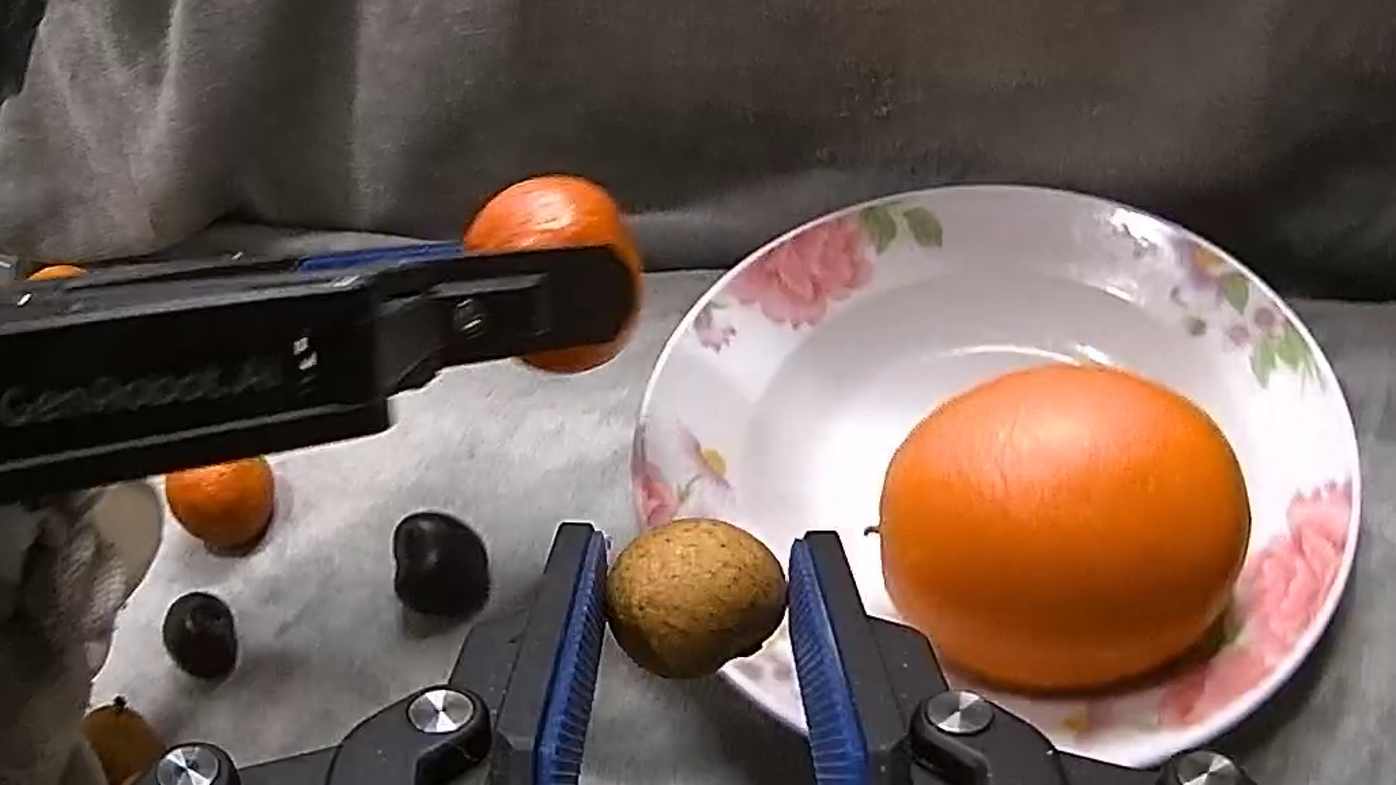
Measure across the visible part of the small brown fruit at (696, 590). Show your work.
Actual span: about 2.3 cm
Opposite edges: (696, 519), (696, 678)
Span in the image = 678 - 519 = 159 px
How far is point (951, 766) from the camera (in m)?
0.073
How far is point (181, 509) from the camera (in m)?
0.223
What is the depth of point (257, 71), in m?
0.292
